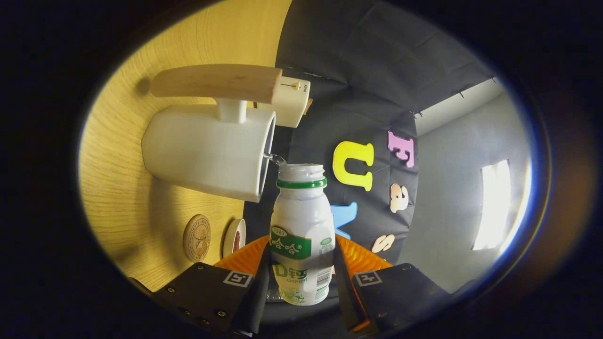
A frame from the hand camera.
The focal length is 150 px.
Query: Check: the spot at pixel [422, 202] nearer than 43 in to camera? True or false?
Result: False.
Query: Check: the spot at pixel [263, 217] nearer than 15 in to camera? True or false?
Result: False.
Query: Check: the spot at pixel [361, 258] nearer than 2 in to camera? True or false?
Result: False.
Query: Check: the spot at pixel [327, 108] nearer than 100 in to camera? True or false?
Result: True.
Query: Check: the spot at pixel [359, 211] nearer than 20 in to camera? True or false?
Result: False.
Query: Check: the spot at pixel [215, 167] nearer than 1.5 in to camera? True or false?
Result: False.
